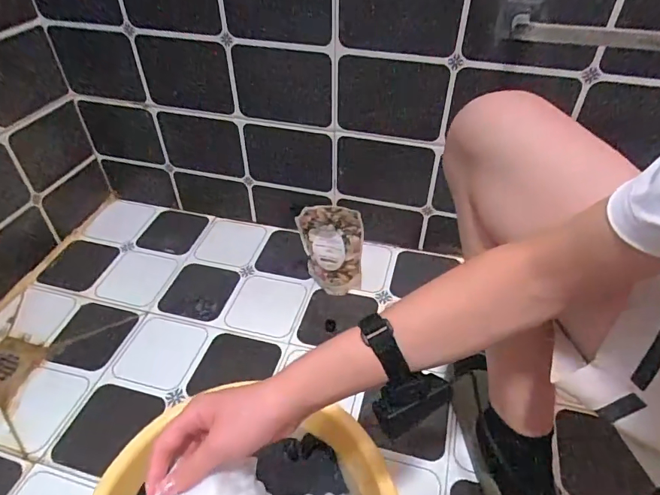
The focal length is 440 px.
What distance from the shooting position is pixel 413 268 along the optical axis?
97.7 centimetres

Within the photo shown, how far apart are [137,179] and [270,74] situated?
1.523 ft

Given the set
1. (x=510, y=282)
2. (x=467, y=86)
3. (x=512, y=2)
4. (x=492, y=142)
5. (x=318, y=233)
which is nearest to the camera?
(x=510, y=282)

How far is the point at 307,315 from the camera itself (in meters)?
0.83

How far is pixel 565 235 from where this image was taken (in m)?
0.36

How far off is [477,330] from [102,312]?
0.77 m

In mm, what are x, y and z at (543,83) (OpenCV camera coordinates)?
(329, -252, 668)

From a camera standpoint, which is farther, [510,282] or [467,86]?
[467,86]

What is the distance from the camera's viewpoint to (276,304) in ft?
2.88

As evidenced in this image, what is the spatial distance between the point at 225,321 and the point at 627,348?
662 millimetres

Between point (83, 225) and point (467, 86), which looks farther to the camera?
point (83, 225)

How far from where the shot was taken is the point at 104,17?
2.769 feet

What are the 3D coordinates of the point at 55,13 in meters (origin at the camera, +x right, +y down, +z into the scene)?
(-0.529, -0.451, 0.844)

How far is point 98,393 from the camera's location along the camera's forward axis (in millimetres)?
755

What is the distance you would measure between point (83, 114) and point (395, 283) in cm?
79.8

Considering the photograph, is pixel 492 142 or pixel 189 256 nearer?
pixel 492 142

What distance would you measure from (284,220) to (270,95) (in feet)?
1.00

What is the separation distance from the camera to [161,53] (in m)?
0.84

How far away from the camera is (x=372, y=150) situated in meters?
0.84

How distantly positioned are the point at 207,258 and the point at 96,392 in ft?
1.12

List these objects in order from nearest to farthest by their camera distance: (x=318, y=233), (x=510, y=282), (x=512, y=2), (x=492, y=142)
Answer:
1. (x=510, y=282)
2. (x=492, y=142)
3. (x=512, y=2)
4. (x=318, y=233)

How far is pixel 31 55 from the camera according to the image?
0.85 m

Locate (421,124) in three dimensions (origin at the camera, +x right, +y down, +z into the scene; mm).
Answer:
(164, -221, 781)
